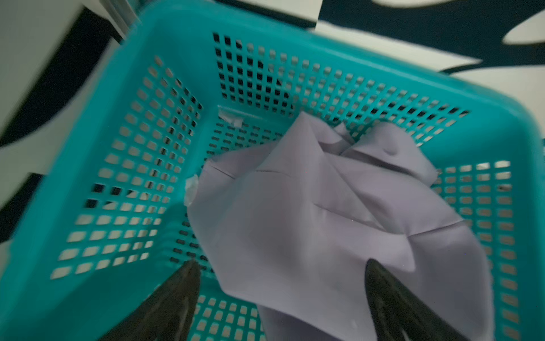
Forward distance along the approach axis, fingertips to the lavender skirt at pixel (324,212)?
around 49mm
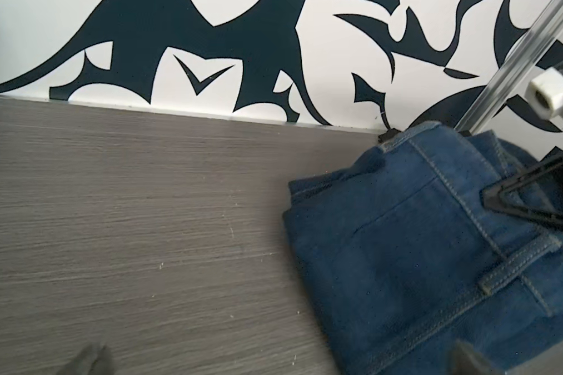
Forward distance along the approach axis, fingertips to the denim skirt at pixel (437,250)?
around 180mm
